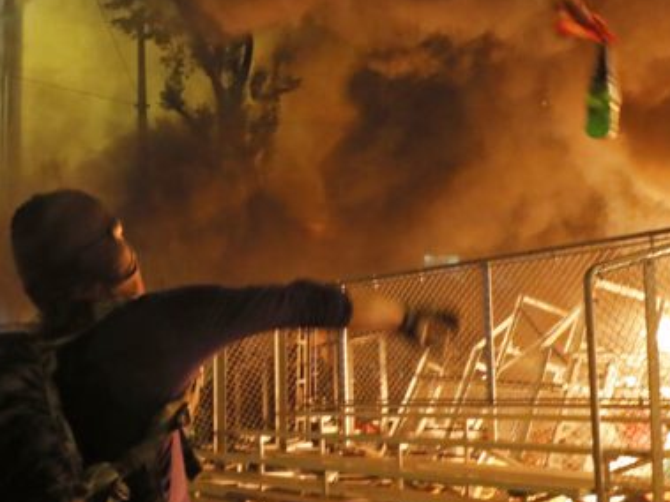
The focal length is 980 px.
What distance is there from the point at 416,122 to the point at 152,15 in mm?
5398

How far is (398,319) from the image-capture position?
6.88 ft

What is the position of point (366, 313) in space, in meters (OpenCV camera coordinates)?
(0.07, 0.13, 2.02)

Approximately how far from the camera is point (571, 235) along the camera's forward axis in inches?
533

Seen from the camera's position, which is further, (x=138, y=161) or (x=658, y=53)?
(x=138, y=161)

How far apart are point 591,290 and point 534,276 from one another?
17.2 ft

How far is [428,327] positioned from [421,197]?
11196 mm

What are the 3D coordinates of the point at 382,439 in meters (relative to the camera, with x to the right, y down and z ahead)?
(0.34, 1.37, 7.07)

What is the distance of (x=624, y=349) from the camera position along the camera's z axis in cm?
874

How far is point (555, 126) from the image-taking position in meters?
12.3

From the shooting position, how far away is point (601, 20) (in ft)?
30.7

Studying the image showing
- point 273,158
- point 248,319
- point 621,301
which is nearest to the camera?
point 248,319

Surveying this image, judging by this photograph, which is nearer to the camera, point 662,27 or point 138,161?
point 662,27

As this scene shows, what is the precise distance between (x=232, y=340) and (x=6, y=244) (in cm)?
1355

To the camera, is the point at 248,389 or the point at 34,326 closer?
the point at 34,326

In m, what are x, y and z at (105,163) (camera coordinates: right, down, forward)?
(-3.76, -1.43, 15.87)

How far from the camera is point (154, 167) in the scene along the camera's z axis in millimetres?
15698

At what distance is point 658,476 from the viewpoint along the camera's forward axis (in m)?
5.11

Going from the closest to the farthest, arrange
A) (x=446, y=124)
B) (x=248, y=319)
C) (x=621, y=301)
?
(x=248, y=319) < (x=621, y=301) < (x=446, y=124)

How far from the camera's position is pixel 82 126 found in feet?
56.4

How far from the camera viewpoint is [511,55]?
11.5 m

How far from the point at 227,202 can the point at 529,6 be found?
6.60m

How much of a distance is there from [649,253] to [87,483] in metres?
4.26
